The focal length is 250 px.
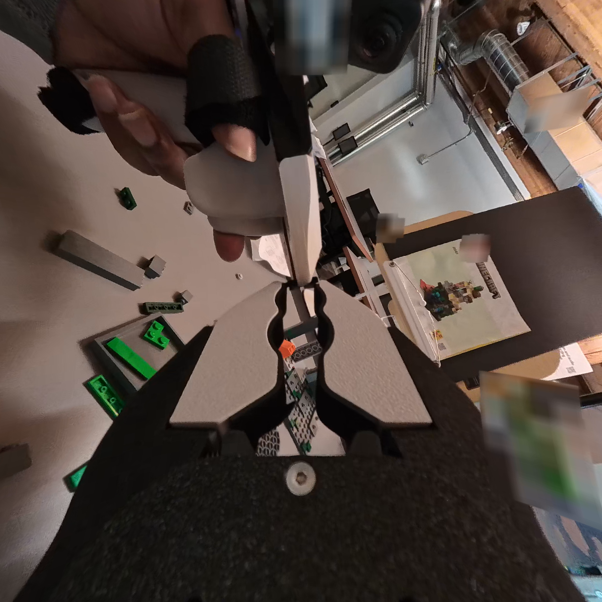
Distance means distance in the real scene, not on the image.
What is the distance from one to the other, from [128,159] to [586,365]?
292.5 cm

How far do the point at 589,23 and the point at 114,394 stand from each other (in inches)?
160.18

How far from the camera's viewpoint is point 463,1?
3.399 m

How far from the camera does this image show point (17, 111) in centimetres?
16.0

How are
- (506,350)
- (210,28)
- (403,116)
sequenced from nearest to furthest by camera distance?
(210,28) < (506,350) < (403,116)

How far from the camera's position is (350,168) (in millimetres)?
4917

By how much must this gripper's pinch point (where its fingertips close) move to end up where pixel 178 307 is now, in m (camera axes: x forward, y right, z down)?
(0.065, -0.102, 0.014)

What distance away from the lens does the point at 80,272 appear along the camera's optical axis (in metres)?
0.156

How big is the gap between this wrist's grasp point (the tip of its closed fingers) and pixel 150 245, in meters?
0.148

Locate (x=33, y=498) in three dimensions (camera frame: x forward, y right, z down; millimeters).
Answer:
(106, -113, 83)

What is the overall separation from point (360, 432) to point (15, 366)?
6.15 inches

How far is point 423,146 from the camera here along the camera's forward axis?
442.3 cm

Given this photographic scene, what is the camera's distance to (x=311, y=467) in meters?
0.051

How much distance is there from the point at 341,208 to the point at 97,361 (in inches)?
70.50

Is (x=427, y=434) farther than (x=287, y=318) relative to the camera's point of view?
No

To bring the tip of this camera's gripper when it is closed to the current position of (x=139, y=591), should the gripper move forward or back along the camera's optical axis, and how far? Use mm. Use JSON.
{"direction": "back", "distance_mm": 107}

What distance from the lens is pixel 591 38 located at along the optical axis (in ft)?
7.042

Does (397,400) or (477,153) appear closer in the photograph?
(397,400)

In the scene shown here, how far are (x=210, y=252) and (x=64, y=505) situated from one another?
22.3 centimetres

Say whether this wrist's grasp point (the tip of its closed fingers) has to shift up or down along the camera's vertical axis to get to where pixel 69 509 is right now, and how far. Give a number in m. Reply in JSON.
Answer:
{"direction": "down", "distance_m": 0.049}

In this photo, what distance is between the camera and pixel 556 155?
2.408m

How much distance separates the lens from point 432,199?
4304 millimetres

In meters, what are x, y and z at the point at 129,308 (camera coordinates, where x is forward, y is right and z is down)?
(0.175, -0.118, 0.005)

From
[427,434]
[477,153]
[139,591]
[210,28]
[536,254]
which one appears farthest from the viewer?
[477,153]

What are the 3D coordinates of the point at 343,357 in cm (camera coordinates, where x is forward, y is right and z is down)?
(8.2, 1.4, 1.8)

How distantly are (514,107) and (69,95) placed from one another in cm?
394.2

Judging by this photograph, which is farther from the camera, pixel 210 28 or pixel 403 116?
pixel 403 116
